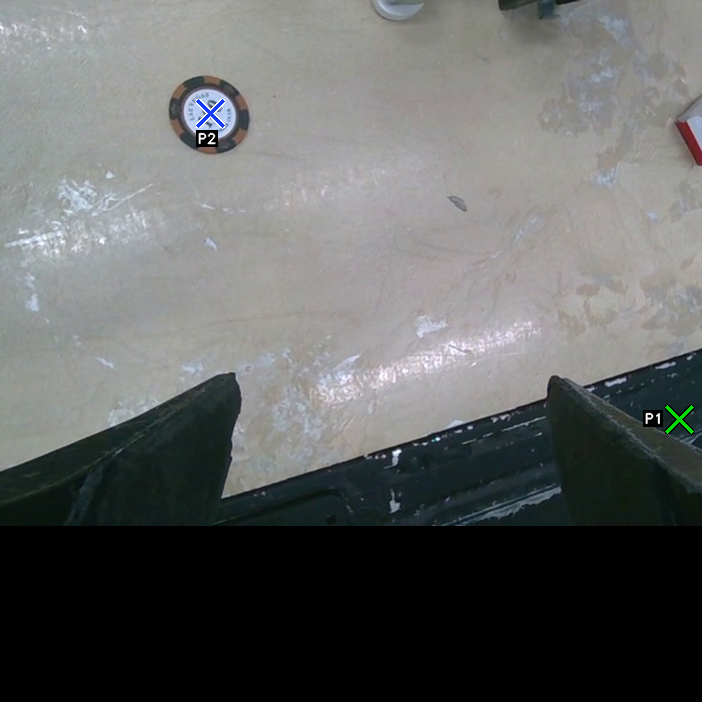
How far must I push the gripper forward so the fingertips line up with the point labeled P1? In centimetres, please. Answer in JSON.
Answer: {"result_cm": 11.6}
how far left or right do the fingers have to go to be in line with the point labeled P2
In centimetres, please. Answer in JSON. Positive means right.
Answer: {"right_cm": -10.3}
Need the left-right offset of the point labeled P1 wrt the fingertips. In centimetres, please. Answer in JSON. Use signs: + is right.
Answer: {"right_cm": 20.4}
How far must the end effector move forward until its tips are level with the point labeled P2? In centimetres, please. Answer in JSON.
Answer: {"result_cm": 17.9}
